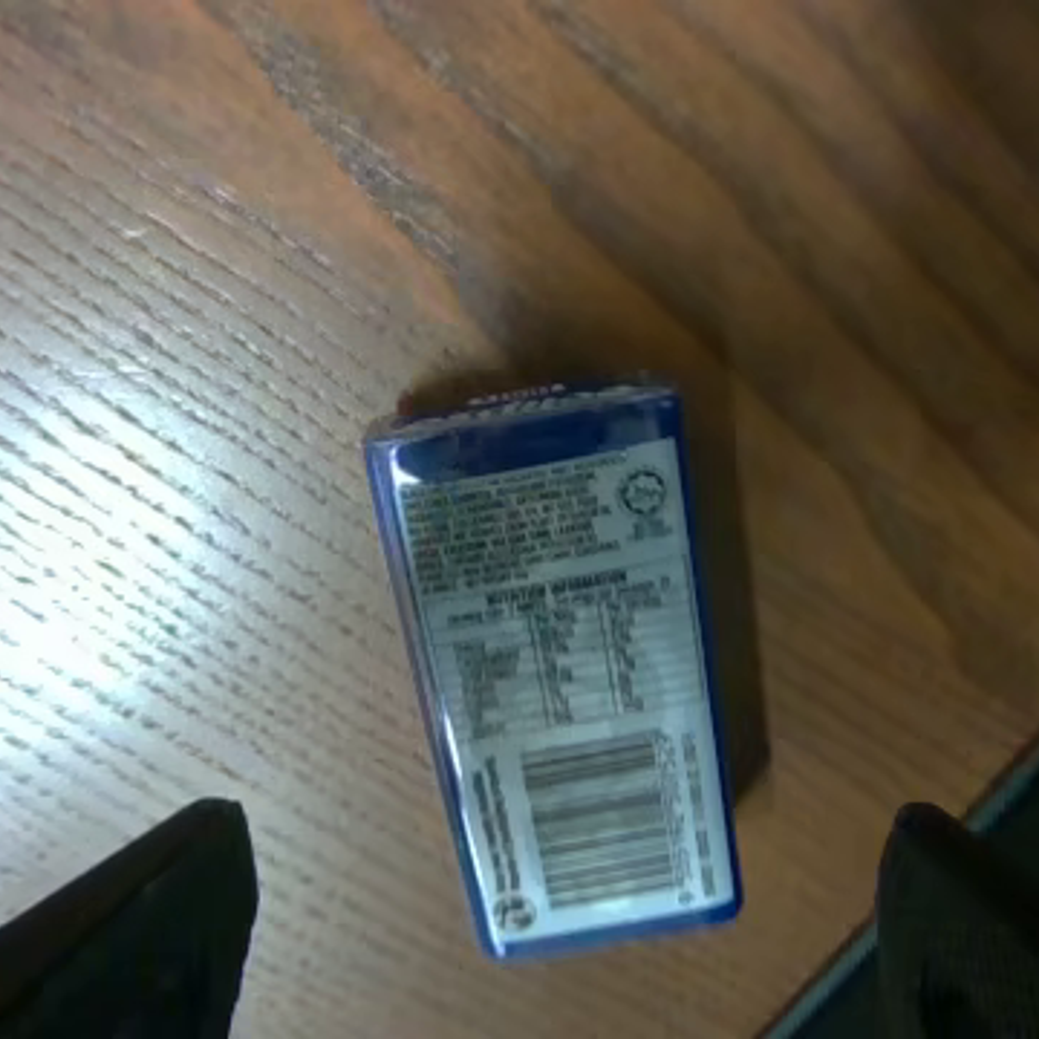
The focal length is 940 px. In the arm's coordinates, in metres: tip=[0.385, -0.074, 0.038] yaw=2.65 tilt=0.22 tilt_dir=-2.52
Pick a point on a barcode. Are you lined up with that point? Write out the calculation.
Barcode: at (593, 780)
Spot straight below the gripper: (531, 731)
Offset right in the picture ≈ 0.008 m
Offset up in the picture ≈ -0.007 m
Picture right, in the arm's axes = (cos(yaw), sin(yaw)) = (cos(2.65), sin(2.65)) = (-0.882, 0.472)
Picture up, in the arm's axes = (-sin(yaw), cos(yaw)) = (-0.472, -0.882)
Move = offset right × picture right + offset up × picture up = 0.008 × (-0.882, 0.472) + (-0.007) × (-0.472, -0.882) = (-0.004, 0.010) m
New position = tip + move = (0.385, -0.074) + (-0.004, 0.010) = (0.381, -0.064) m
Length of the move = √((-0.004)² + 0.010²) = 0.011 m
Lined up (within 0.02 m)? 0.011 < 0.02, so yes
